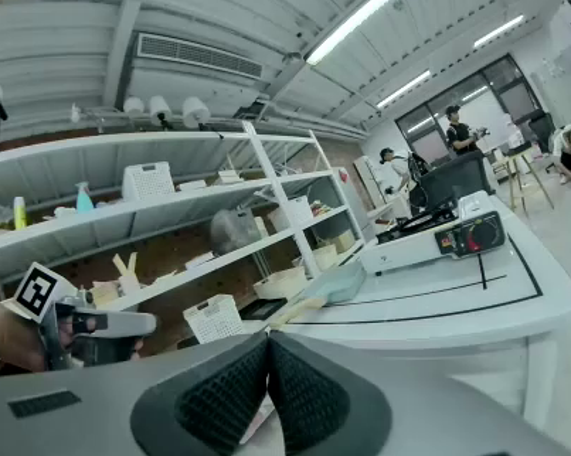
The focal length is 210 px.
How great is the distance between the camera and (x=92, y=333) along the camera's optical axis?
0.642ft

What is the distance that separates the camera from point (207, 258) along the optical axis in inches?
45.90

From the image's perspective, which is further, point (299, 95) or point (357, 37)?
point (299, 95)

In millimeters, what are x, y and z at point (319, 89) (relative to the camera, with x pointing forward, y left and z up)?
(3098, -572, 2222)

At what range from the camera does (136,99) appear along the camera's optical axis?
1.083 m

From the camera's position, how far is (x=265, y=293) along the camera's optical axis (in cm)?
143.3

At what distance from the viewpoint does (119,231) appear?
1112mm

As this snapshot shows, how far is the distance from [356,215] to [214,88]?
2.032 metres

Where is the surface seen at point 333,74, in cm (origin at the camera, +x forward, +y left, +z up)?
(283.4, -76.2, 233.5)

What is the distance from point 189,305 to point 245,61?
225.8 centimetres

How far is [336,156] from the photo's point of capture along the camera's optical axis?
4227 millimetres

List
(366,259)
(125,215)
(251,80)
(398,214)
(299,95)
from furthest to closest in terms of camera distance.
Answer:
(398,214) > (299,95) > (251,80) > (125,215) > (366,259)

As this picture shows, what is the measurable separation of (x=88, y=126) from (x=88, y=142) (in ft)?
3.521

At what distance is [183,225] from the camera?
1.629m

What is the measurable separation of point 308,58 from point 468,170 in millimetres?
1746

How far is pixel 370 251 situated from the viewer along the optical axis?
52.5 cm

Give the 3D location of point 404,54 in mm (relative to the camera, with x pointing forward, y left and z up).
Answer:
(2815, -2065, 2924)

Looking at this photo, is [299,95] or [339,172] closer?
[339,172]

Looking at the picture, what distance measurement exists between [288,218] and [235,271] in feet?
2.344

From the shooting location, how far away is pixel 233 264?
1.887 meters

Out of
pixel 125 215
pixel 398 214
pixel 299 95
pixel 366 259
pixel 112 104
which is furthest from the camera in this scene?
pixel 398 214

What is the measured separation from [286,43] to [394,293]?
8.762ft
